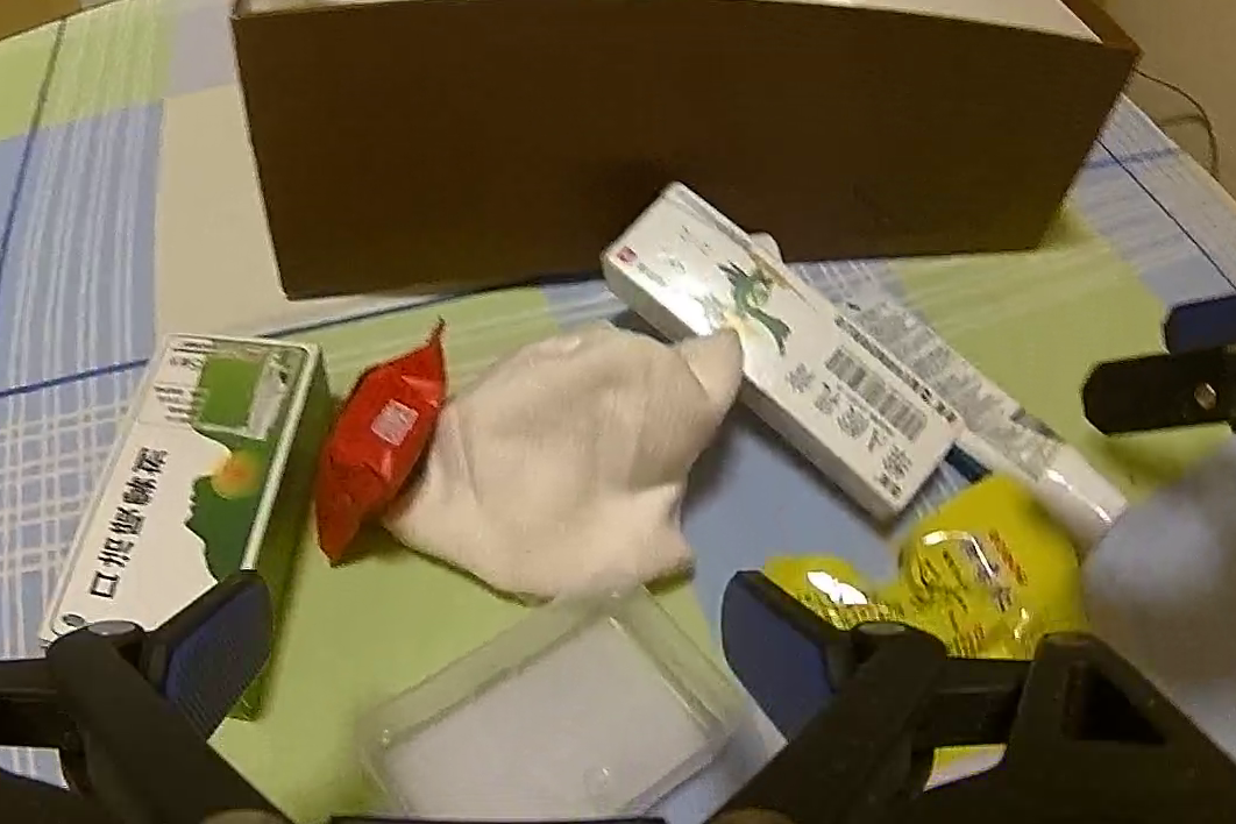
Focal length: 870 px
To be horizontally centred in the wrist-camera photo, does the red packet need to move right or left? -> right
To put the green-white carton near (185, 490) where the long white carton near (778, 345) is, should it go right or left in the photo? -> right
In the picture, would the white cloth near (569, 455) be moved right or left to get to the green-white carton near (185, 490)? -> left
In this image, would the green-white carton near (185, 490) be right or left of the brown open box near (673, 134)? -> left
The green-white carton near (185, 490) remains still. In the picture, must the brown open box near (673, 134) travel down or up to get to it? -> down
